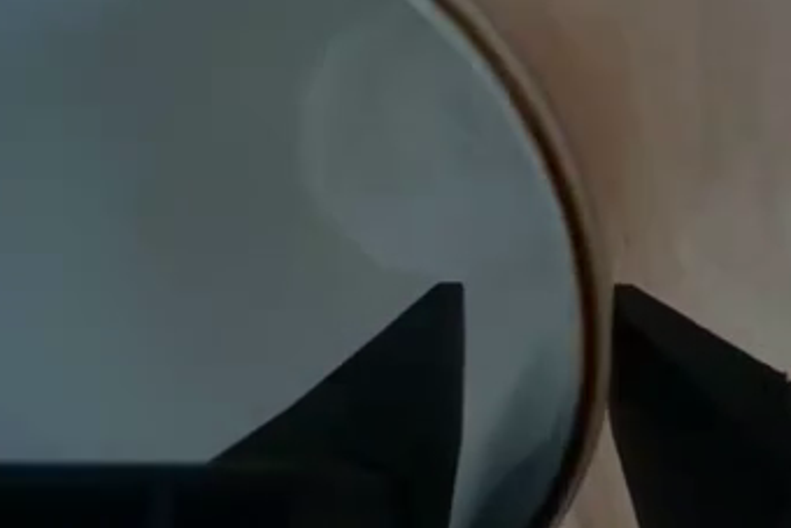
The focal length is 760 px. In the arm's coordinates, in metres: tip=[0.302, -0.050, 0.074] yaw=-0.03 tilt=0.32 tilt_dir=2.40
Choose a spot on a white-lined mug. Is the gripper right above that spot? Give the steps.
White-lined mug: pixel (126, 212)
Spot straight below the gripper: (599, 227)
Error right in the picture ≈ -0.081 m
Error up in the picture ≈ 0.012 m
Picture right, in the arm's axes = (cos(yaw), sin(yaw)) = (cos(-0.03), sin(-0.03)) = (1.000, -0.030)
Picture up, in the arm's axes = (-sin(yaw), cos(yaw)) = (0.030, 1.000)
Move = error right · picture right + error up · picture up = -0.081 · (1.000, -0.030) + 0.012 · (0.030, 1.000) = (-0.081, 0.014) m
Target = tip + move = (0.302, -0.050) + (-0.081, 0.014) = (0.221, -0.036) m
Length of the move = √((-0.081)² + 0.014²) = 0.082 m
Lined up (within 0.02 m)? 0.082 ≥ 0.02, so no
